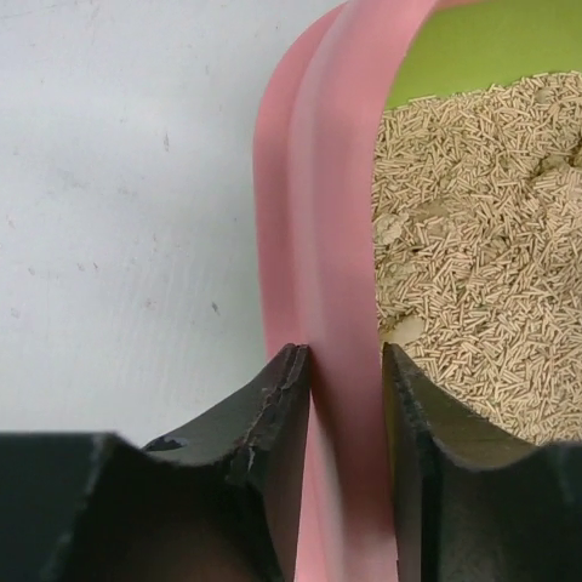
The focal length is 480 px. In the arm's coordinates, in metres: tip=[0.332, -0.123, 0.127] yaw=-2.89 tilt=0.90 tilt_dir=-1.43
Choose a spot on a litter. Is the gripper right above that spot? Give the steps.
Litter: pixel (503, 280)
Spot straight below the gripper: (346, 353)
Gap right in the picture ≈ 0.085 m
Gap up in the picture ≈ 0.027 m
Picture right, in the arm's axes = (cos(yaw), sin(yaw)) = (cos(-2.89), sin(-2.89)) = (-0.969, -0.249)
Picture up, in the arm's axes = (-sin(yaw), cos(yaw)) = (0.249, -0.969)
Move = gap right · picture right + gap up · picture up = 0.085 · (-0.969, -0.249) + 0.027 · (0.249, -0.969) = (-0.076, -0.047) m
Target = tip + move = (0.332, -0.123) + (-0.076, -0.047) = (0.256, -0.170) m
Distance to move = √((-0.076)² + (-0.047)²) = 0.089 m
Lined up (within 0.02 m)? 0.089 ≥ 0.02, so no
